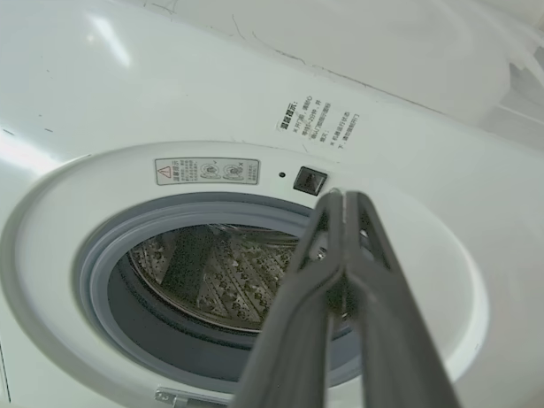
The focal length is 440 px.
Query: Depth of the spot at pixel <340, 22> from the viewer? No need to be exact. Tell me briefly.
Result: In camera coordinates, the spot at pixel <340, 22> has a depth of 0.35 metres.
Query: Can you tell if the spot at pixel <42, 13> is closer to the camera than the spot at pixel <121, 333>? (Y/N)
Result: Y
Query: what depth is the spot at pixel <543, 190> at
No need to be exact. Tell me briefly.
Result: The camera is separated from the spot at pixel <543, 190> by 0.30 metres.
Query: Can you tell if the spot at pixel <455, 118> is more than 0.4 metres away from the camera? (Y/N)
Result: N
